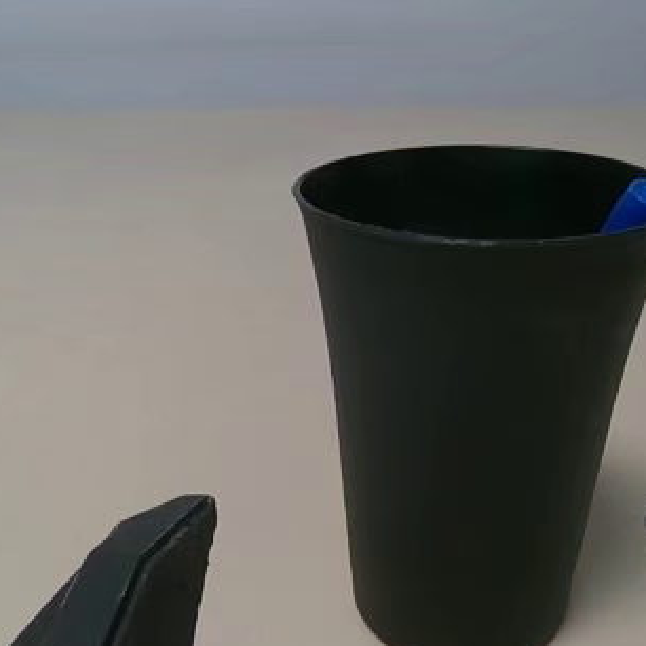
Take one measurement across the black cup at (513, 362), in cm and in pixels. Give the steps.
True span ≈ 13.2 cm
Endpoints: (481, 146), (554, 634)
Apparent span = √((554 − 481)² + (634 − 146)²) = 493 px
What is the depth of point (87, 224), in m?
0.590
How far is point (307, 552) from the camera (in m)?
0.265
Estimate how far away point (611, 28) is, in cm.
130.8
